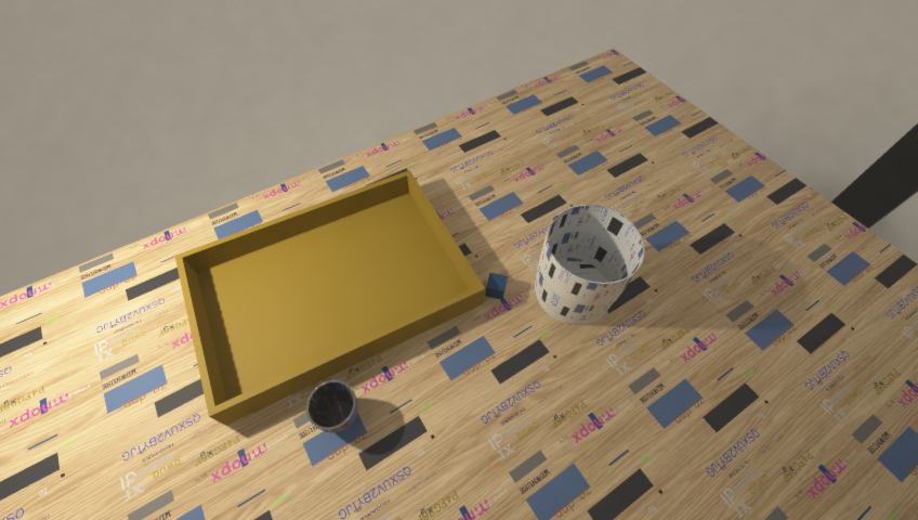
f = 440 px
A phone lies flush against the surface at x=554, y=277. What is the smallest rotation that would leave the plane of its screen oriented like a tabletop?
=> 89°
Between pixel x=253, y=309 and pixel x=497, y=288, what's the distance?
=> 286 millimeters
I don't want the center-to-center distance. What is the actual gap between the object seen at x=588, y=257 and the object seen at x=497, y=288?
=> 33 millimeters
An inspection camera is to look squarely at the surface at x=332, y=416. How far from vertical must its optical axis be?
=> 2°
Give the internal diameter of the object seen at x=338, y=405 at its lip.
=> 42 millimeters
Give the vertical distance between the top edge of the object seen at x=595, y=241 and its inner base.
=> 98 millimeters
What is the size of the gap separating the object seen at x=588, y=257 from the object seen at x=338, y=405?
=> 228 millimeters
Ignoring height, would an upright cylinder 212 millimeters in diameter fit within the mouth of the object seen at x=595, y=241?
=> no
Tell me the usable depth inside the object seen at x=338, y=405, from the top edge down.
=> 38 millimeters
